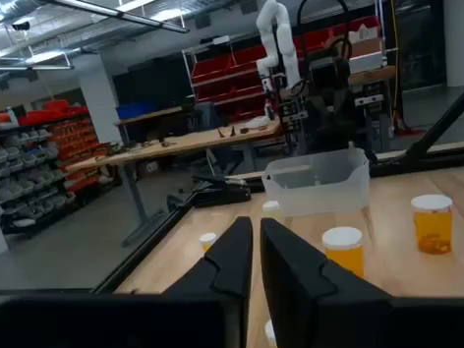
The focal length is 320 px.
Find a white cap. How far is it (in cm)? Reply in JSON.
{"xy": [342, 239], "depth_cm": 36.8}
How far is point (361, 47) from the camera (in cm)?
262.6
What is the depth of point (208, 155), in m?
3.27
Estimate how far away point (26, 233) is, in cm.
383.1
